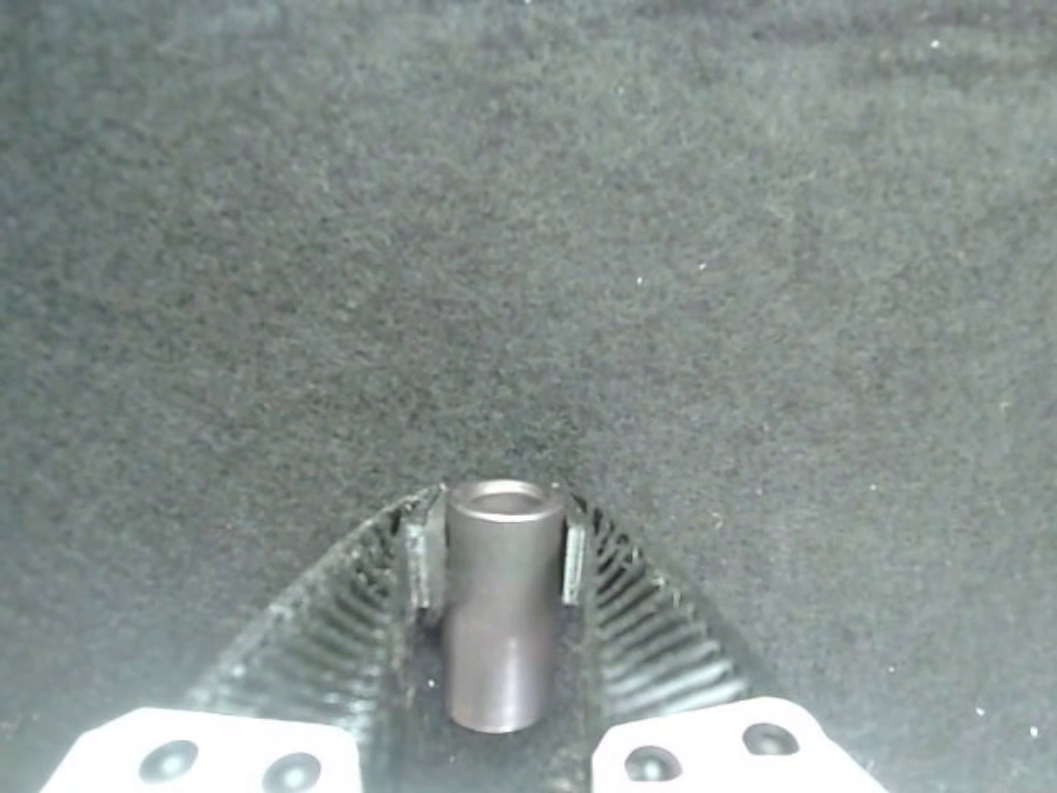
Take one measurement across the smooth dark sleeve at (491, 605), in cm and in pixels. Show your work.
True size ~ 1.9 cm
Edge pixels: (445, 605), (559, 607)
Size in the image = sqrt((559 - 445)**2 + (607 - 605)**2) = 114 px
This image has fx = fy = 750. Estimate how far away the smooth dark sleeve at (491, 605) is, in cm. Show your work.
Depth = focal length * true size / size in the image = 750 * 1.9 / 114 = 12.5 cm
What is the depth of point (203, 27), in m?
0.13
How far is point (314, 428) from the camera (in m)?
0.14
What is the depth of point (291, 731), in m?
0.08
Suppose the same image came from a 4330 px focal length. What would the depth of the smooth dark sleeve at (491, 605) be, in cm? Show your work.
Depth = focal length * true size / size in the image = 4330 * 1.9 / 114 = 72.2 cm
